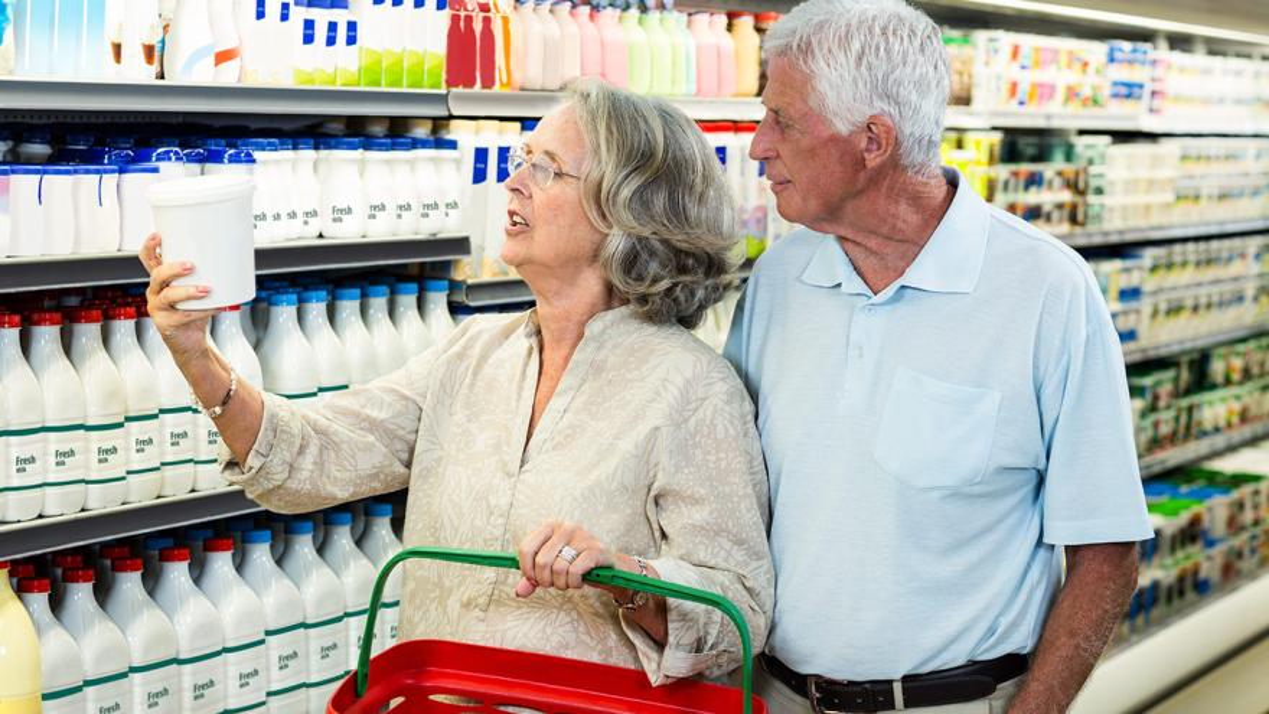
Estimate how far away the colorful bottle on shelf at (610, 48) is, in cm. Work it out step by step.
Opposite edges: (610, 8), (616, 86)
True span ≈ 18.9 cm
Span in the image = √((616 − 610)² + (86 − 8)²) = 78 px
Focal length ≈ 1440 px
Depth = focal length × true span ÷ span in the image = 1440 × 18.9 ÷ 78 = 348.9 cm
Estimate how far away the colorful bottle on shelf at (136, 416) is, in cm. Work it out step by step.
Opposite edges: (122, 304), (147, 500)
True span ≈ 36.9 cm
Span in the image = √((147 − 122)² + (500 − 304)²) = 198 px
Depth = focal length × true span ÷ span in the image = 1440 × 36.9 ÷ 198 = 268.4 cm
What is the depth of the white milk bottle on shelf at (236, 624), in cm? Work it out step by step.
Opposite edges: (219, 537), (254, 713)
True span ≈ 36.2 cm
Span in the image = √((254 − 219)² + (713 − 537)²) = 179 px
Depth = focal length × true span ÷ span in the image = 1440 × 36.2 ÷ 179 = 291.2 cm
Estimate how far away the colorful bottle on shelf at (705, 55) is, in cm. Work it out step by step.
Opposite edges: (701, 12), (708, 97)
True span ≈ 22.2 cm
Span in the image = √((708 − 701)² + (97 − 12)²) = 85 px
Depth = focal length × true span ÷ span in the image = 1440 × 22.2 ÷ 85 = 376.1 cm
